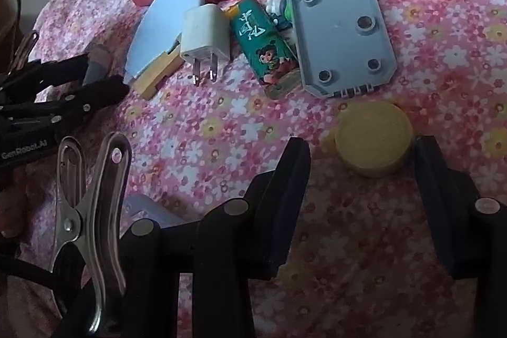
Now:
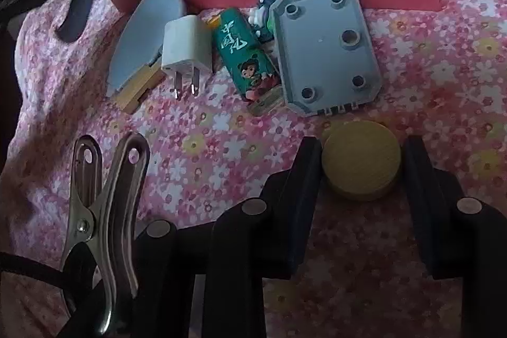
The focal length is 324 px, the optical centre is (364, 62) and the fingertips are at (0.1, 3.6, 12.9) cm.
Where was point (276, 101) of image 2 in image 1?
[293, 84]
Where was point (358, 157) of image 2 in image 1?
[371, 135]
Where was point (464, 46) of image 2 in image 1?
[475, 32]
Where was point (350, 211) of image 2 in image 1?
[365, 187]
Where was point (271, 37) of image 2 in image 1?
[289, 25]
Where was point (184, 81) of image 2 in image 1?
[202, 68]
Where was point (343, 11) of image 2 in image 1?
out of view
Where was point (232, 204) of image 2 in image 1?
[248, 183]
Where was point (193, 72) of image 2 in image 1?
[211, 58]
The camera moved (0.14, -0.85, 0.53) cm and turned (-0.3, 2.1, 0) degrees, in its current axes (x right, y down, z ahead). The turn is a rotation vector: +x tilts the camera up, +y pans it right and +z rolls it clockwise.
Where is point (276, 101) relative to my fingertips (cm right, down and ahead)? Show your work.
In image 1: (293, 84)
Lens distortion: small
Corrected for the turn = (293, 84) rotated by (0.3, -2.1, 0) degrees = (280, 82)
Parallax in y = 82 - 101 = -19 px
Pixels from centre = 82 - 62 = 20 px
Depth = (focal length × move down - pixels from centre × move ahead) / parallax = (324 × (-0.85) - 20 × 0.53) / (-19) = (-275.4 - 10.6) / (-19) = -286 / (-19) = 15.1 cm
Right of the camera = (x - centre x) × depth / focal length = (276 - 364) × 15.1 / 324 = -4.1 cm
Down from the camera = (y - centre y) × depth / focal length = (101 - 62) × 15.1 / 324 = 1.8 cm
Offset = (right, down, depth) - fingertips = (-4.1, 1.8, 15.1) - (0.1, 3.6, 12.9) = (-4.2, -1.8, 2.2) cm
Would the fingertips close on that exact spot? no
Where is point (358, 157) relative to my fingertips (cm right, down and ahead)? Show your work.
In image 1: (371, 135)
Lens distortion: too large to triangulate
Estimated depth ≈ 11.5 cm
Right of the camera = (x - centre x) × depth / focal length = (358 - 364) × 11.5 / 324 = -0.2 cm
Down from the camera = (y - centre y) × depth / focal length = (157 - 62) × 11.5 / 324 = 3.4 cm
Offset = (right, down, depth) - fingertips = (-0.2, 3.4, 11.5) - (0.1, 3.6, 12.9) = (-0.3, -0.2, -1.4) cm
Would the fingertips close on that exact spot? yes
